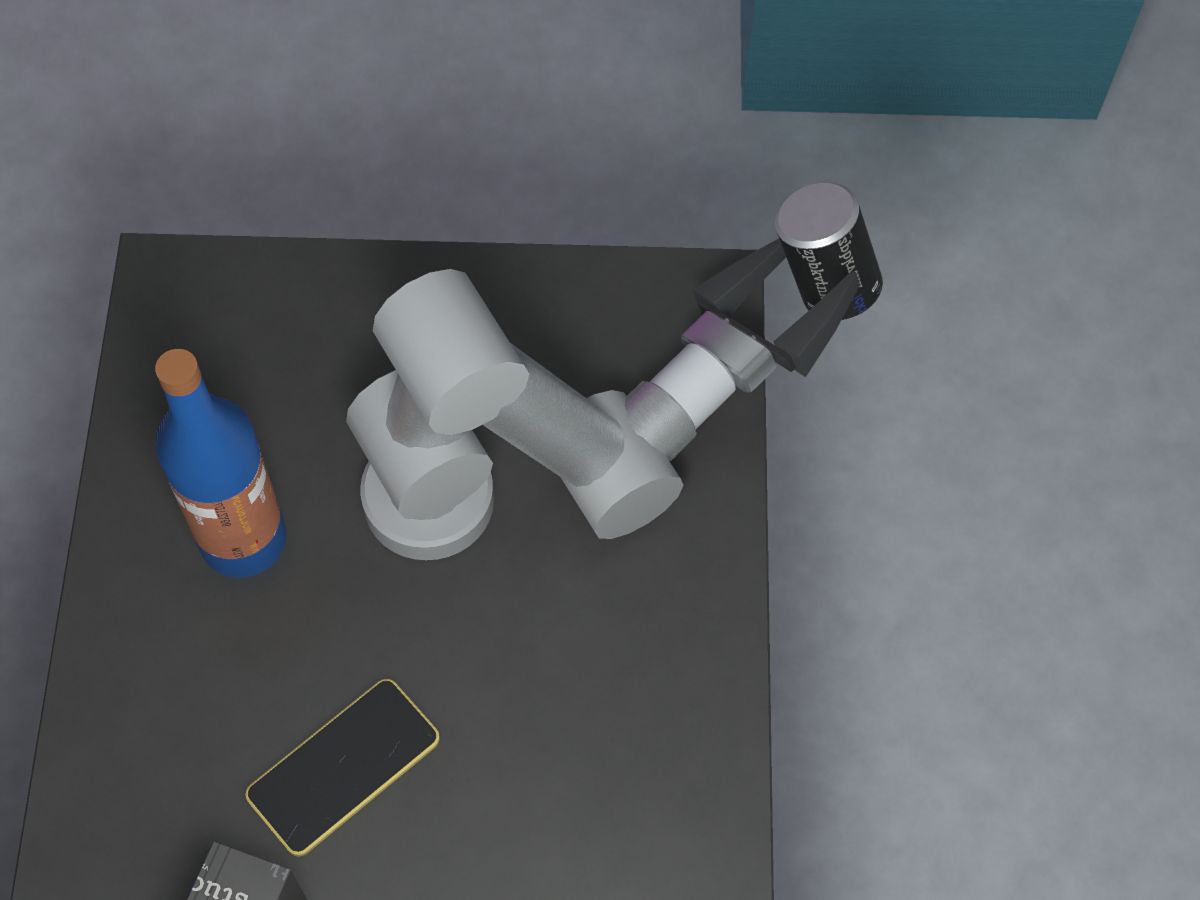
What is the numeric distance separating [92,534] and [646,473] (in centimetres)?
48.6

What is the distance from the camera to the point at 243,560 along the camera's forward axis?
159.0 cm

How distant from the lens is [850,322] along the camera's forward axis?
8.376ft

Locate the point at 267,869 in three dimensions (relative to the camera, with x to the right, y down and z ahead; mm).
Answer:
(-239, 301, 1359)

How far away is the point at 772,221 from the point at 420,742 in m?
1.27

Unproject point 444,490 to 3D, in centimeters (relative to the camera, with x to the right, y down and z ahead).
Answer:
(-12.6, 3.3, 153.6)

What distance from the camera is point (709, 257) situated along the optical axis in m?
1.77

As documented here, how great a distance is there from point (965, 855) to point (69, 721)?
112.3 cm

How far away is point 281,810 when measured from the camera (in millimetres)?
1520

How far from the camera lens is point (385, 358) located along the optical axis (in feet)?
5.64

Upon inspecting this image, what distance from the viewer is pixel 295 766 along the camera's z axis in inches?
60.50

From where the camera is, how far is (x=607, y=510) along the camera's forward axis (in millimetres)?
1563

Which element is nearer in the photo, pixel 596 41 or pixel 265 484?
pixel 265 484

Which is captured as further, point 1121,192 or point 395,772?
point 1121,192

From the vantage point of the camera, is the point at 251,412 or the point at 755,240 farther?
the point at 755,240

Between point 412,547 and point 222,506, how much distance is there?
180 mm

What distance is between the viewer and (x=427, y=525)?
1605 millimetres
